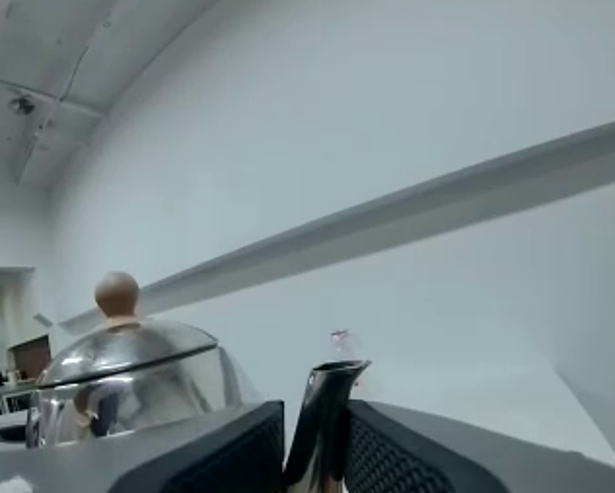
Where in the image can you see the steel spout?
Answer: x=310, y=478
